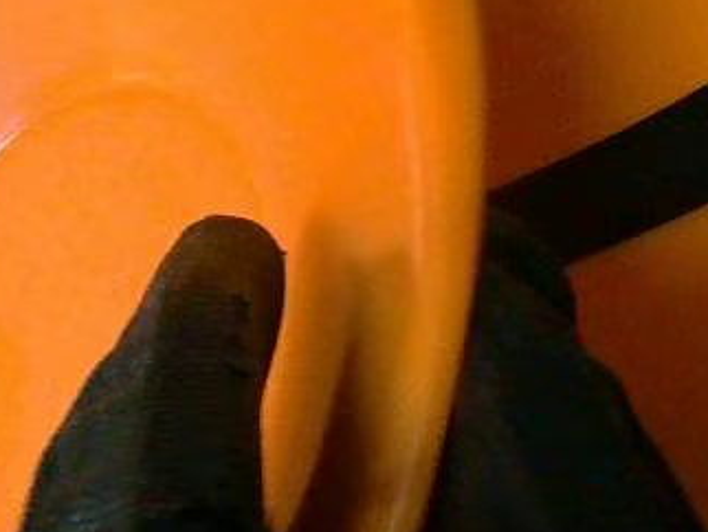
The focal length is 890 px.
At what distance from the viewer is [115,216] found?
0.155 meters

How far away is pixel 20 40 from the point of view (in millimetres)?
170

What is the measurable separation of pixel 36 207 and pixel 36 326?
0.025 meters

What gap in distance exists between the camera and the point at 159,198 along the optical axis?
0.149 metres

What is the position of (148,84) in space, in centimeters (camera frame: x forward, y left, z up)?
(15.8, 3.8, 3.3)

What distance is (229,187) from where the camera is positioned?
139 mm

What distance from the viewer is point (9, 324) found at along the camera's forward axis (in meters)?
0.167

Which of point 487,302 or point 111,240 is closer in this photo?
point 487,302

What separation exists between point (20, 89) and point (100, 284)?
0.170 feet

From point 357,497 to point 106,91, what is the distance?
118 millimetres

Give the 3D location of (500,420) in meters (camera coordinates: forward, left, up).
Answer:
(0.065, -0.010, -0.011)

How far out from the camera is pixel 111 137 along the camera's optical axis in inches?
6.37

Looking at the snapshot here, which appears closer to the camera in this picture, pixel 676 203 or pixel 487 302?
pixel 487 302

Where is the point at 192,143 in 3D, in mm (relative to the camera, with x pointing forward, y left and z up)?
(148, 28, 21)

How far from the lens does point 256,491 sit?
0.063m

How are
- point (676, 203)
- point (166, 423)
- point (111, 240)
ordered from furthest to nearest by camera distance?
1. point (111, 240)
2. point (676, 203)
3. point (166, 423)

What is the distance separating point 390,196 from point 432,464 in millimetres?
23

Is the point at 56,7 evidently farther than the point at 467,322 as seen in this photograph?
Yes

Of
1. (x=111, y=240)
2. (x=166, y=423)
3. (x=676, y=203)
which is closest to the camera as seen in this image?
(x=166, y=423)

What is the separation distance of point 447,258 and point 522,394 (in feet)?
0.037

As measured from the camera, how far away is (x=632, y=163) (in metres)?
0.134

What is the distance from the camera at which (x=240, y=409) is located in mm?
67
